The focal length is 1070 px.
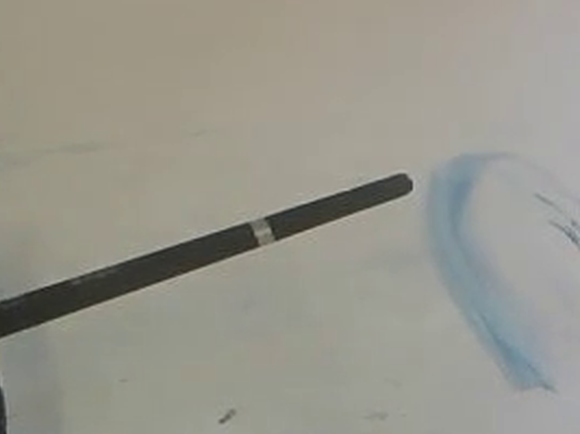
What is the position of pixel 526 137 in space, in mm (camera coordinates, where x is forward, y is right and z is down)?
(495, 111, -37)

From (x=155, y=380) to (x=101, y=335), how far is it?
33 mm

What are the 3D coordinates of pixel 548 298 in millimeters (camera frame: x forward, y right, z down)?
(395, 97, 30)

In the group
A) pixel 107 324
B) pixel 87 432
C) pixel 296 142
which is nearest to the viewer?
pixel 87 432

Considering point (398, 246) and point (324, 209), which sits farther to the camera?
point (398, 246)

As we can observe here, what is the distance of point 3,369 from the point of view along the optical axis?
0.373 metres

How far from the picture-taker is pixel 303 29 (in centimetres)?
60.2

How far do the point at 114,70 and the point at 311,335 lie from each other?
0.779 feet

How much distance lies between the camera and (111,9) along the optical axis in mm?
629

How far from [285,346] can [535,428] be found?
9.2cm

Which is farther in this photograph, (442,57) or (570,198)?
(442,57)

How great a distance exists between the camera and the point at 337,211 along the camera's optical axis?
1.231 feet

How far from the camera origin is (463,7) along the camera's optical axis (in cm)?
62.3

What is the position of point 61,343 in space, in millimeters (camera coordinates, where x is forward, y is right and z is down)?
(384, -80, 45)

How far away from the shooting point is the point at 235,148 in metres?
0.495

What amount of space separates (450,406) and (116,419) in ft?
0.359

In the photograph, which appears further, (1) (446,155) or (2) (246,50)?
(2) (246,50)

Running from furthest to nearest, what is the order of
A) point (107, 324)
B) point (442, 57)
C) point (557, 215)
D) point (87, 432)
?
point (442, 57) > point (557, 215) > point (107, 324) > point (87, 432)

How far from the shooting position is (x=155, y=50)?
1.909ft

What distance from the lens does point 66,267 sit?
421 mm

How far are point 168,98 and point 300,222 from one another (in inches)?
7.35

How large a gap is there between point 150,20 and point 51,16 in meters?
0.057

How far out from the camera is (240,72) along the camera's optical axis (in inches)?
22.06
